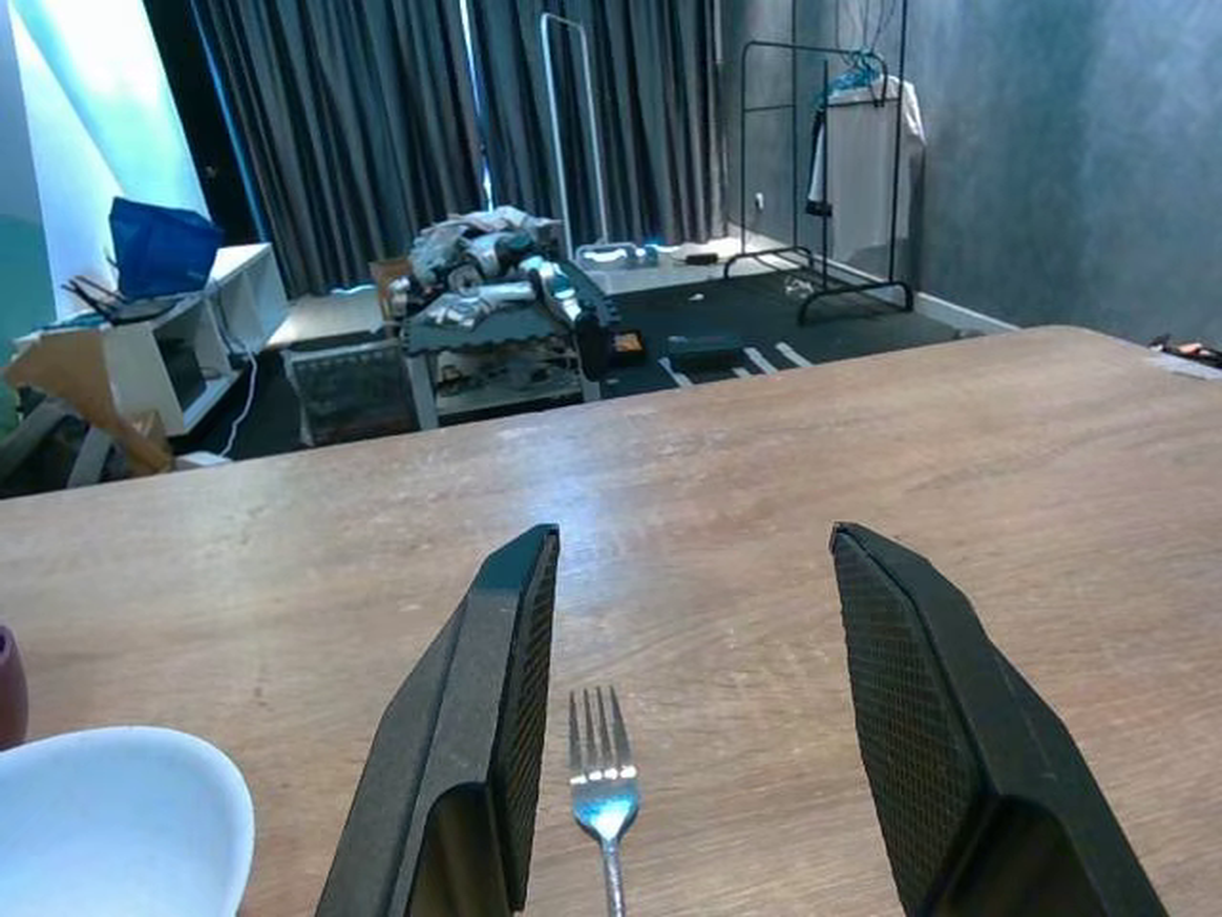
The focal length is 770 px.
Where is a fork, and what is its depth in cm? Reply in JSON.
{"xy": [600, 765], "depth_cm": 25.9}
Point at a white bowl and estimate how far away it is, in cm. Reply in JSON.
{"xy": [128, 820], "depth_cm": 24.3}
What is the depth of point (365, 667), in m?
0.364
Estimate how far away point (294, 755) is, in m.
0.312
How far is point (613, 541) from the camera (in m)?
0.444
